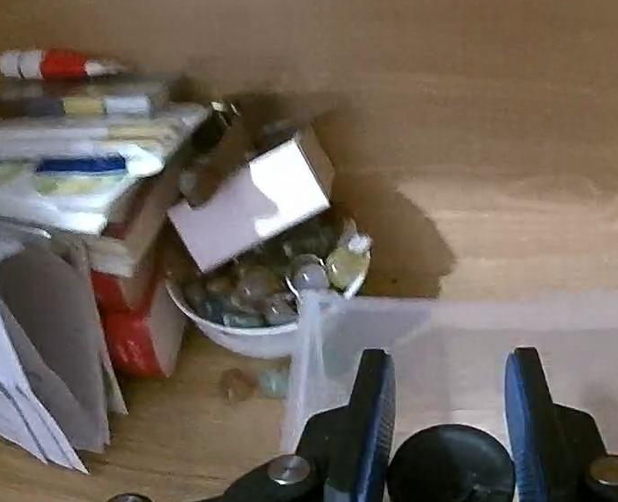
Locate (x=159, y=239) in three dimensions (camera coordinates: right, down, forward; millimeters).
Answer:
(-77, -5, 275)

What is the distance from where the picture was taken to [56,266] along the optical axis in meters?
0.217

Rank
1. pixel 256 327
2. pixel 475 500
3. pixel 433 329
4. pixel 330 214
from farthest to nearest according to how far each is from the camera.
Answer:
pixel 330 214 > pixel 256 327 > pixel 433 329 > pixel 475 500

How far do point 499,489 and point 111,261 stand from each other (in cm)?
19.7

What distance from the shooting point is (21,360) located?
0.648ft

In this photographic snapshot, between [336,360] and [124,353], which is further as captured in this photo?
[124,353]

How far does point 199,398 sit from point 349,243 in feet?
0.385

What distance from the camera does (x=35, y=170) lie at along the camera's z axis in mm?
209

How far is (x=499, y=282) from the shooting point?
0.358 meters

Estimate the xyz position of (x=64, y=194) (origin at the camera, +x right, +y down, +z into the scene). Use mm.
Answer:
(-96, -20, 198)

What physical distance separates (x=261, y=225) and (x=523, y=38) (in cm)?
16.7

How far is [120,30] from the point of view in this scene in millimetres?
280

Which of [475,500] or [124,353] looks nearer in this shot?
[475,500]

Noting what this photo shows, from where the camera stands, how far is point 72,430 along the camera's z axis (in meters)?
0.237

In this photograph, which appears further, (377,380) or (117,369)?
(117,369)

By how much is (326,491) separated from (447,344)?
16.9 cm

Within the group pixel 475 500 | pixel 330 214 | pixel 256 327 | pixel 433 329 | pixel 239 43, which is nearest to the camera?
pixel 475 500

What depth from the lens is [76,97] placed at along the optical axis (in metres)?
0.258

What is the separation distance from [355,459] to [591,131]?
0.277 meters

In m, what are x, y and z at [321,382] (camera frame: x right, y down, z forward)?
(0.004, 0.054, 0.222)

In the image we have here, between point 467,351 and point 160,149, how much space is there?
15.7 cm

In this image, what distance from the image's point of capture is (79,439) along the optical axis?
24.2 centimetres

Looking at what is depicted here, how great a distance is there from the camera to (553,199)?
12.52 inches
